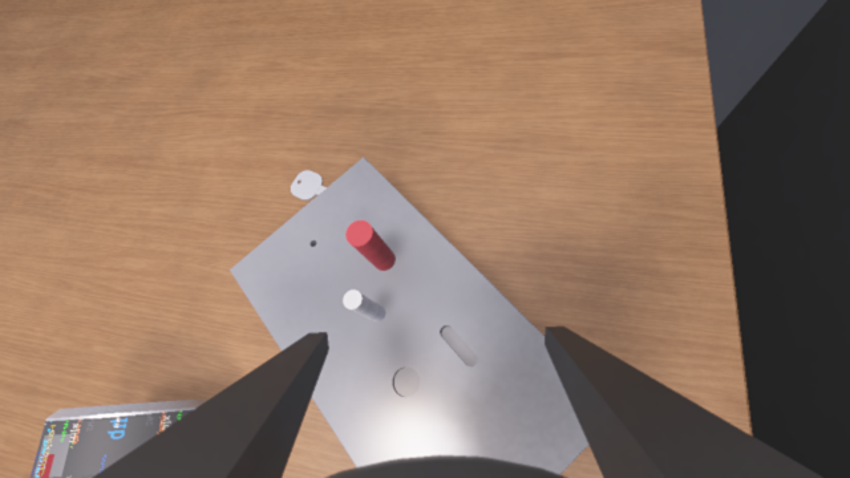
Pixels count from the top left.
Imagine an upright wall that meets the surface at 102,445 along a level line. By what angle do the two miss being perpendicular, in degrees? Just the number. 23
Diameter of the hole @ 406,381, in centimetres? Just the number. 1.4
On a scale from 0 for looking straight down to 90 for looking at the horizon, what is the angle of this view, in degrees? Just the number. 23
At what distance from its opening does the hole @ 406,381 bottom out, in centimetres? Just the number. 0.4
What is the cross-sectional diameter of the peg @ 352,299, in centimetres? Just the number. 0.9
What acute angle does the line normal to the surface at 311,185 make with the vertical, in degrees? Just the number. 1
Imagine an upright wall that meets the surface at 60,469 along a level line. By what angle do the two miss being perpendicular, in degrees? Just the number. 1
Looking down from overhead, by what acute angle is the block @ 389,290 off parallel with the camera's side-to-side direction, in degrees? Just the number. 49
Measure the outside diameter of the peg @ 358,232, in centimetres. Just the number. 1.3
